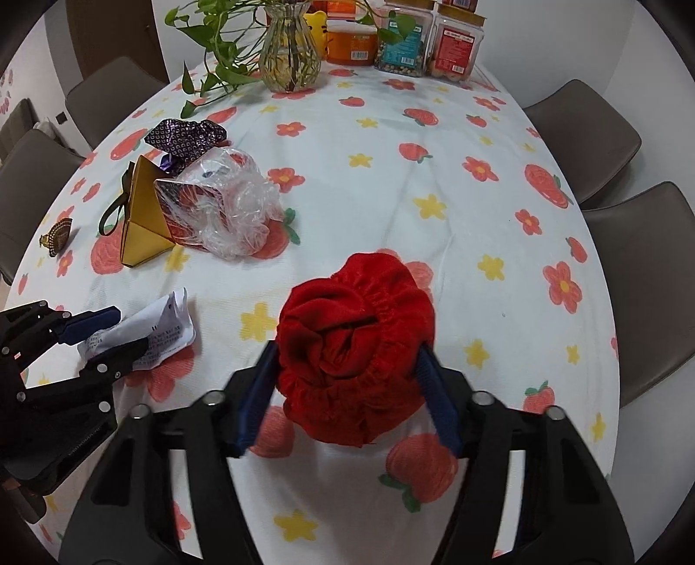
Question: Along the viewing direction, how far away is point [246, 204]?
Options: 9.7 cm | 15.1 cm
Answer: 15.1 cm

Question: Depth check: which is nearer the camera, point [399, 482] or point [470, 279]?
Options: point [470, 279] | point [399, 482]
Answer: point [399, 482]

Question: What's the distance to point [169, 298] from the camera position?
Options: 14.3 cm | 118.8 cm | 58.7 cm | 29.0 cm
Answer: 14.3 cm

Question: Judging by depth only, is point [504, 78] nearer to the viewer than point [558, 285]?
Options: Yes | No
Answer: No

